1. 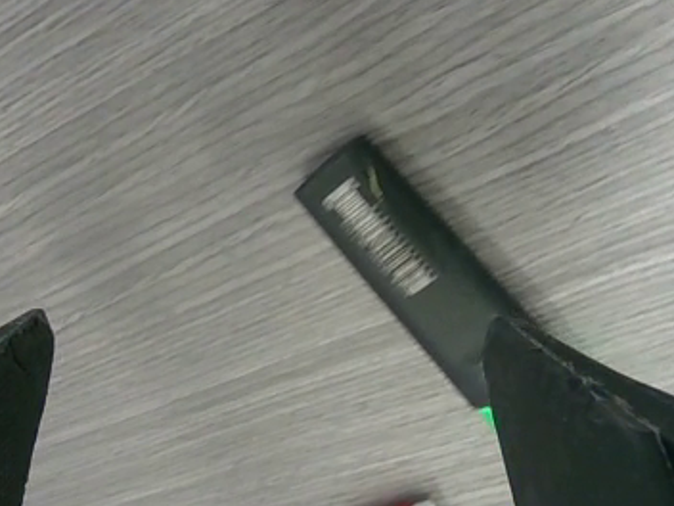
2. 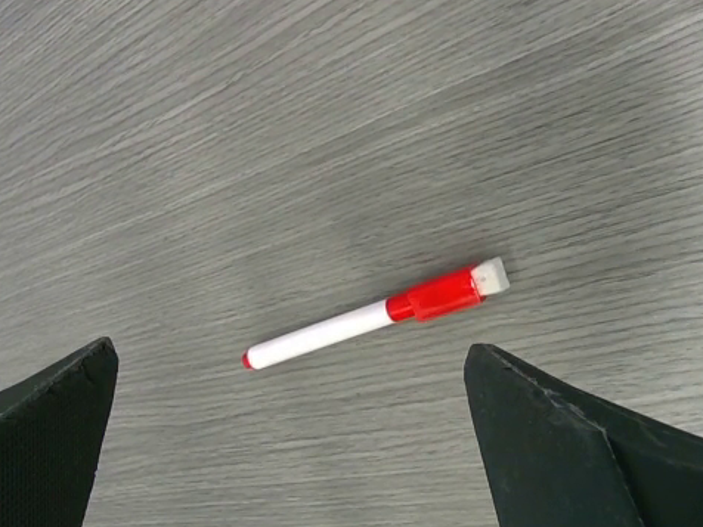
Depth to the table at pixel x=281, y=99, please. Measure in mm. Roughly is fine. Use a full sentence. In camera coordinates, the table at pixel x=281, y=99 has a depth of 218 millimeters.
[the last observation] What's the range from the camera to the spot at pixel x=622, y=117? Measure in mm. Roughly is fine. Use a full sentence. The picture puts the spot at pixel x=622, y=117 at a depth of 173 millimeters.
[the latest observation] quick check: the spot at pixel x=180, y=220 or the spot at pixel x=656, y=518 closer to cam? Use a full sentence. Looking at the spot at pixel x=180, y=220 and the spot at pixel x=656, y=518, what sits nearer the lens is the spot at pixel x=656, y=518.
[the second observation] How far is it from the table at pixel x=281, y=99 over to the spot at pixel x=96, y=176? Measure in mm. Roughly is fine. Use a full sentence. Measured point to point, the table at pixel x=281, y=99 and the spot at pixel x=96, y=176 are 107 millimeters apart.
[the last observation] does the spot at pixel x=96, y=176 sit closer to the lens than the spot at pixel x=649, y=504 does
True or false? False.
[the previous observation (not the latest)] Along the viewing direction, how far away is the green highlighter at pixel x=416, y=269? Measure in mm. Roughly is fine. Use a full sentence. Seen from the camera, the green highlighter at pixel x=416, y=269 lies at a depth of 184 millimeters.
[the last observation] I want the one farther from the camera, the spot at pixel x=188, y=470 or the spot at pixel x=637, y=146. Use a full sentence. When the spot at pixel x=188, y=470 and the spot at pixel x=637, y=146 are compared by camera distance, the farther is the spot at pixel x=188, y=470.
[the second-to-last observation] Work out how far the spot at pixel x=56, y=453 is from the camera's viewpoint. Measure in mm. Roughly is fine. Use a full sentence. Looking through the camera, the spot at pixel x=56, y=453 is about 256 millimeters away.
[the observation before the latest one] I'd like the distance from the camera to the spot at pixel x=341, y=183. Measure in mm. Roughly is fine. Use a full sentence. From the lens, the spot at pixel x=341, y=183 is about 181 millimeters away.
